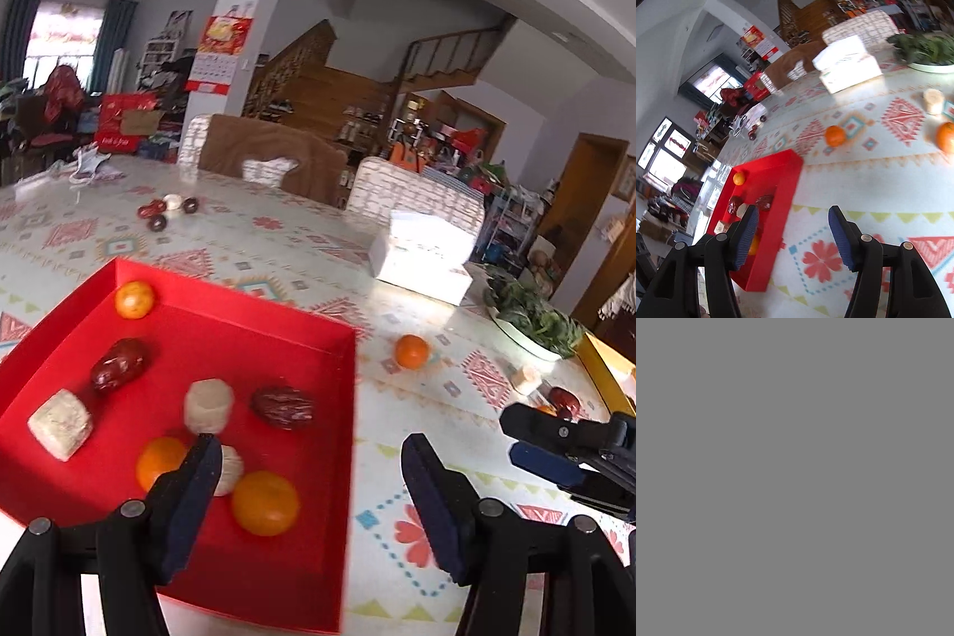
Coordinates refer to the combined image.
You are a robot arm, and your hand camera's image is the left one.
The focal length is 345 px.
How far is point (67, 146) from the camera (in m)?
2.16
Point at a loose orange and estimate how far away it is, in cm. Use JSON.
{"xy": [412, 351], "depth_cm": 31.8}
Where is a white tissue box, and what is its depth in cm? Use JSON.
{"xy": [425, 255], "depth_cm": 44.8}
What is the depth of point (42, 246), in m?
0.31
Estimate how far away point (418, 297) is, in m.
0.47
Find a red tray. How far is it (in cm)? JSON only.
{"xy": [225, 582], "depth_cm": 14.3}
